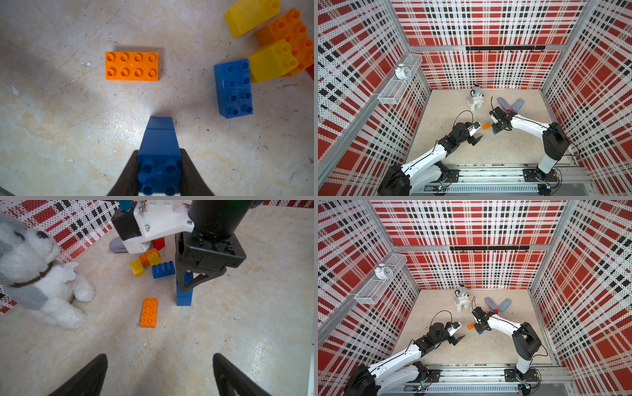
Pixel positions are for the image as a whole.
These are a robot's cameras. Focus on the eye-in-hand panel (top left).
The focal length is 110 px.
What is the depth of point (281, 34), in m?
0.125
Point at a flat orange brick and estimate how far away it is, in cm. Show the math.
Location: (131, 66)
Edges: (105, 66), (158, 66)
Size in pixels = 158 - 105 = 53 px
Physical size ~ 6.5 cm
Depth = focal length * physical size / size in pixels = 110 * 6.5 / 53 = 13.5 cm
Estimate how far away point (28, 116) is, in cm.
16.5
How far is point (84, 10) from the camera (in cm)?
14.6
